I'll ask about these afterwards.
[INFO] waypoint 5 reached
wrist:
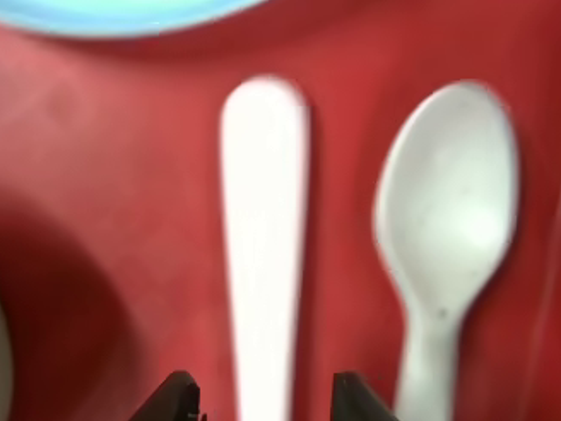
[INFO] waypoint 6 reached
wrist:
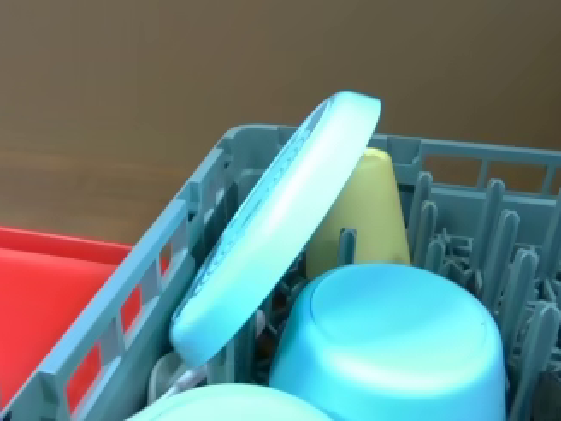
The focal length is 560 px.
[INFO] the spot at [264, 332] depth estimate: 0.358 metres
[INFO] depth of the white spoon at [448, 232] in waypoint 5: 0.140 metres
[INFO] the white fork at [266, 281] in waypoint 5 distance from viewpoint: 0.144 metres
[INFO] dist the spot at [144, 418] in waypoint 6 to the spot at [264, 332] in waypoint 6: 0.163 metres
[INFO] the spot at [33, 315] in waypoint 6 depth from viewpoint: 0.394 metres
